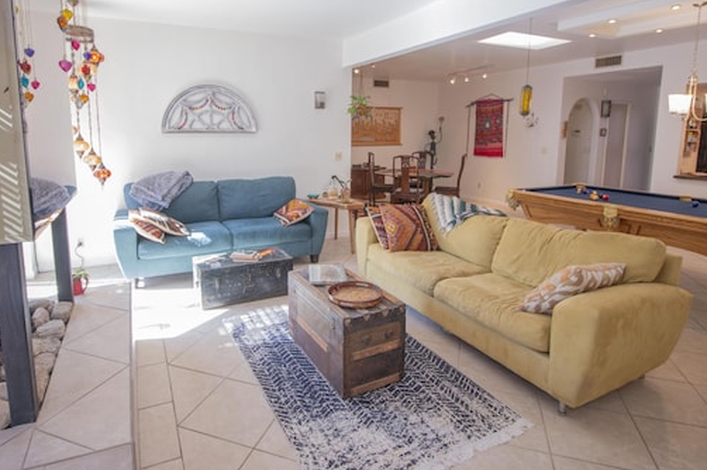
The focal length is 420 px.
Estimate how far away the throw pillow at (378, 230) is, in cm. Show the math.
Endpoints: (369, 206), (388, 249)
Real span ≈ 38.5 cm
Apparent span = √((388 - 369)² + (249 - 206)²) = 47 px
Distance from the camera = focal length × real span / apparent span = 420 × 38.5 / 47 = 344.0 cm
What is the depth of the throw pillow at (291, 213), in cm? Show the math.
Endpoints: (280, 224), (309, 202)
Real span ≈ 36.5 cm
Apparent span = √((309 - 280)² + (224 - 202)²) = 36 px
Distance from the camera = focal length × real span / apparent span = 420 × 36.5 / 36 = 425.8 cm
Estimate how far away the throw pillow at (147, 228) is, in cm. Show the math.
Endpoints: (128, 219), (164, 240)
Real span ≈ 35.1 cm
Apparent span = √((164 - 128)² + (240 - 219)²) = 42 px
Distance from the camera = focal length × real span / apparent span = 420 × 35.1 / 42 = 351.0 cm
